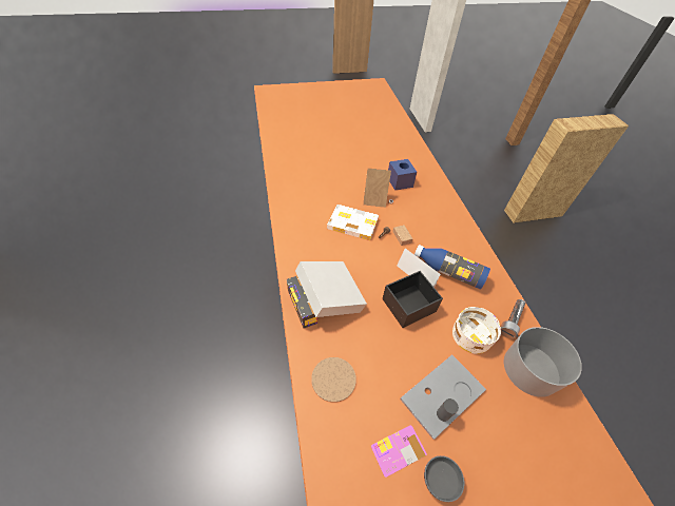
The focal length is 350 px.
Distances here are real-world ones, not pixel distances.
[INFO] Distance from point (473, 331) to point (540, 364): 5.7 inches
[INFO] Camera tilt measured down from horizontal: 50°
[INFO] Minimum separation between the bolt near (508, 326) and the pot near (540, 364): 0.3 inches
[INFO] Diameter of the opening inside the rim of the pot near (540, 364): 4.5 inches
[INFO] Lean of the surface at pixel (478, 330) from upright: 90°
